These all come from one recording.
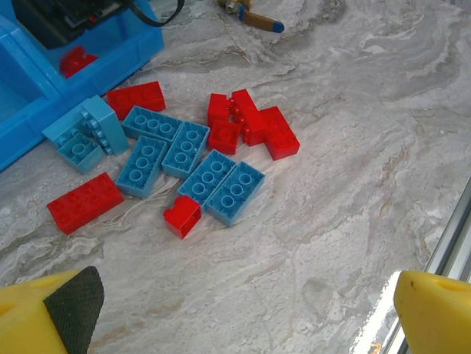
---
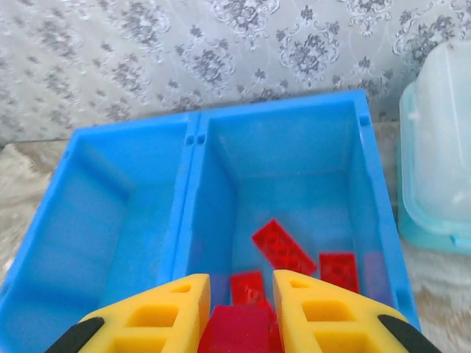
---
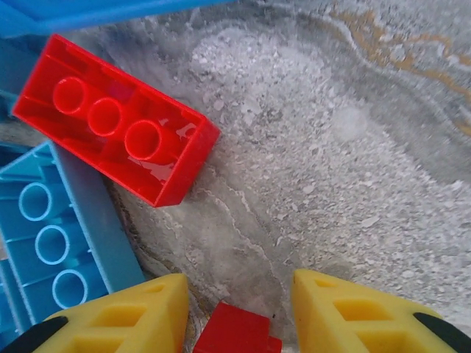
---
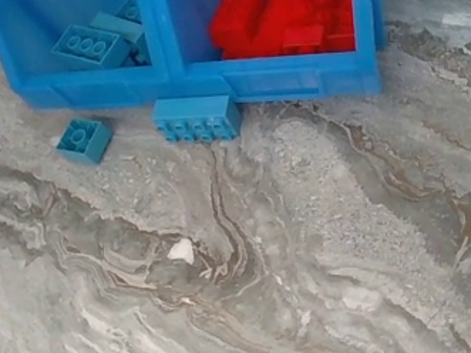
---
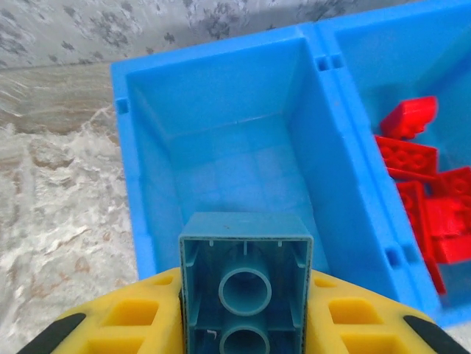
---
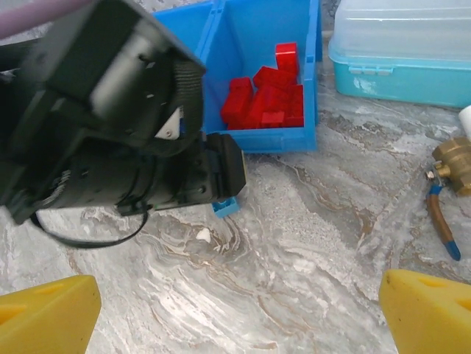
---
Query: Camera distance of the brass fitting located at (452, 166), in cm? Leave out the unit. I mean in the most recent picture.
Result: 30.3
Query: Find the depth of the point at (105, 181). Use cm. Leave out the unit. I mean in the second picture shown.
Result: 34.6
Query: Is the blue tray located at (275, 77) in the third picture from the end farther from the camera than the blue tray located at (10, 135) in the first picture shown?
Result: Yes.
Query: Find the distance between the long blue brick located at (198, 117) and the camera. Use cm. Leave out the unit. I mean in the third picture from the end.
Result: 42.3
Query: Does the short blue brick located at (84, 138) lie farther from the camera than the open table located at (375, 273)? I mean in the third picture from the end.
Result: Yes.
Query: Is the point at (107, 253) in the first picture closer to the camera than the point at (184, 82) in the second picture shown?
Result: Yes.
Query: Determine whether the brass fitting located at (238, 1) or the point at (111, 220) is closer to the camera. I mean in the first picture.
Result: point at (111, 220)
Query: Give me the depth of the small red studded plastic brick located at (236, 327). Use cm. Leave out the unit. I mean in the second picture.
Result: 7.2
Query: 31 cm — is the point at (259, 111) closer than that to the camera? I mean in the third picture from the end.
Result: No.
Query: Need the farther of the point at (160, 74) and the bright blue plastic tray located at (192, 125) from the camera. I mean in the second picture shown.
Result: point at (160, 74)
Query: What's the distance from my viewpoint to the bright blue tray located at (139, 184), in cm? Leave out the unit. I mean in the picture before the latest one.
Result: 18.1
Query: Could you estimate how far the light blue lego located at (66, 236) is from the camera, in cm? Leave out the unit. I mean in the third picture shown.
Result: 9.3
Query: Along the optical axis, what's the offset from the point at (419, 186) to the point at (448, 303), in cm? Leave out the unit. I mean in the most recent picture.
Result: -26.3
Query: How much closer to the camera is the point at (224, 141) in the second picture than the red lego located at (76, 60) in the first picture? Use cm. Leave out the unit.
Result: 7.7
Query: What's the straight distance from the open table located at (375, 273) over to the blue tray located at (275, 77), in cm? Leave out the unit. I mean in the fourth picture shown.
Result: 15.0
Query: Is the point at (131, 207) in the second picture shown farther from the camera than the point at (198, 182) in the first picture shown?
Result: Yes.
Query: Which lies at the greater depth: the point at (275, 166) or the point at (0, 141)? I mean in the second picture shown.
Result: point at (0, 141)
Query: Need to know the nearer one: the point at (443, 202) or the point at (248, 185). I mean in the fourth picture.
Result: point at (443, 202)
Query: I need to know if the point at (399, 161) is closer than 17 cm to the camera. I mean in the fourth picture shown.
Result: No.
